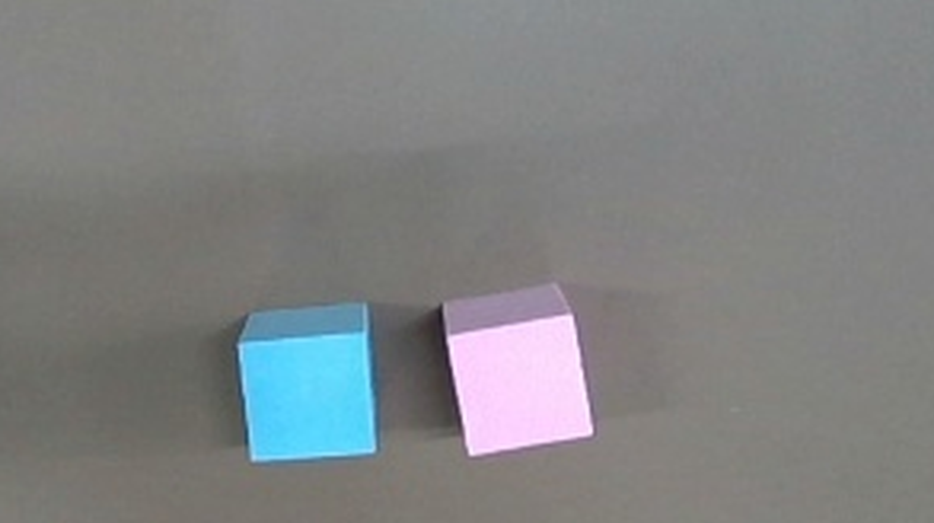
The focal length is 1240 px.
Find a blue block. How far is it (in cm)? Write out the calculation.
Location: (304, 358)
Edge pixels: (245, 387), (372, 378)
Span in pixels = √((372 - 245)² + (387 - 378)²) = 127 px
True span ≈ 6.1 cm
Distance = focal length × true span / span in pixels = 1240 × 6.1 / 127 = 59.6 cm
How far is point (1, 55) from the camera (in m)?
0.632
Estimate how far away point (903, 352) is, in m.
0.632
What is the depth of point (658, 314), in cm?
63.5
